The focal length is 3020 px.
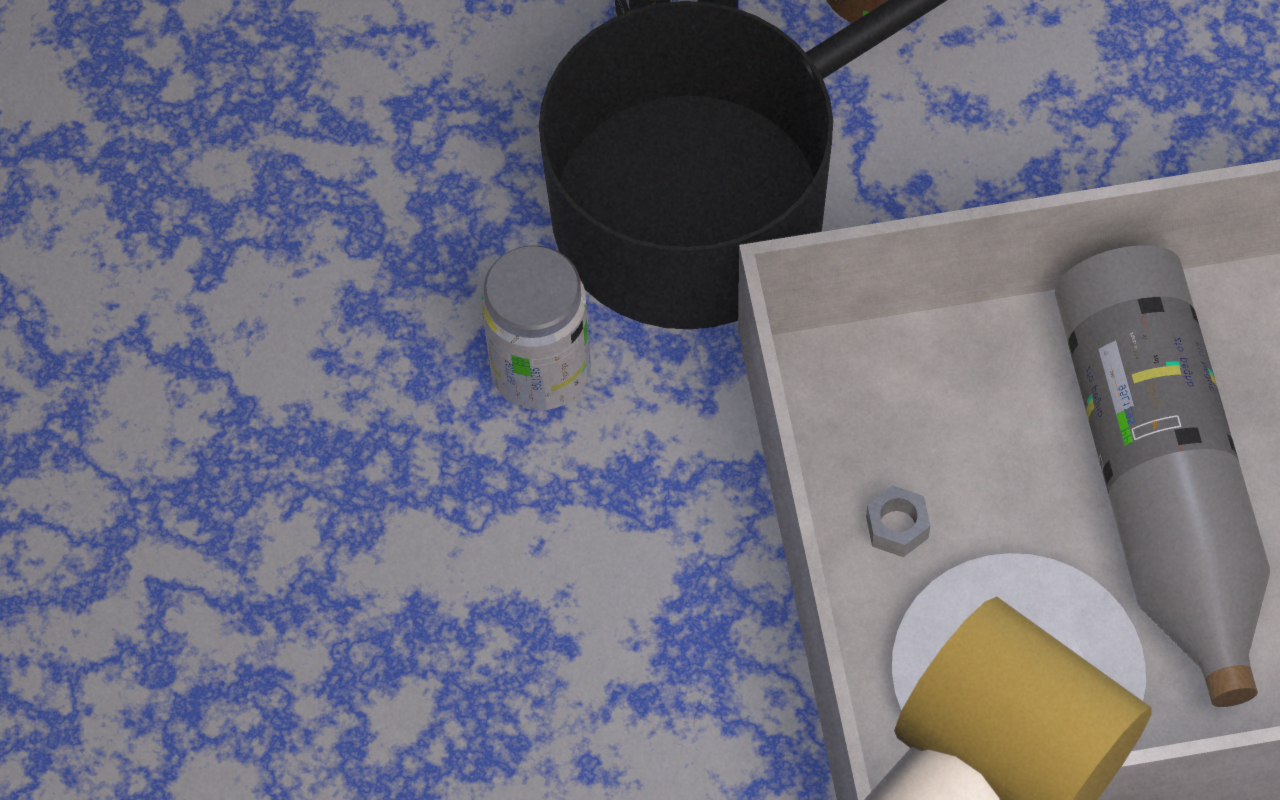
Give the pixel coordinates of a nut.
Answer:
[902,504]

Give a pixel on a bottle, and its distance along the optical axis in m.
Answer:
(1168, 458), 1.957 m

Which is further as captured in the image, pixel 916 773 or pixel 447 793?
pixel 447 793

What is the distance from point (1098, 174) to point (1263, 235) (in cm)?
13.1

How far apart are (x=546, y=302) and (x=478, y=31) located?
0.323 m

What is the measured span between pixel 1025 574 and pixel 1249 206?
0.299 metres

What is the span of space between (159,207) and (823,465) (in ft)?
1.688

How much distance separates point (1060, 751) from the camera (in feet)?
4.073

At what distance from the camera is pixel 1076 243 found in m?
2.061

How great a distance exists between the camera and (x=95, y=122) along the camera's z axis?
2.199 metres

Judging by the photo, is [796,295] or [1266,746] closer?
[1266,746]

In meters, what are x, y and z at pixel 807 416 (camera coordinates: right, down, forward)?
(0.115, 0.011, 2.074)

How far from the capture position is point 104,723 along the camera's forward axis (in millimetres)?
1986

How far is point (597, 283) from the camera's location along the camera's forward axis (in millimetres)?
2097

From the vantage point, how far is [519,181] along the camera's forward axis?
2169 mm

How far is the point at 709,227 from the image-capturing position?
2.143m

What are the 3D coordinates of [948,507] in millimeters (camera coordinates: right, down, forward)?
(208, 73, 2040)

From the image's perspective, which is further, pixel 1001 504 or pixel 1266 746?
pixel 1001 504

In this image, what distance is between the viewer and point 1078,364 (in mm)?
2030
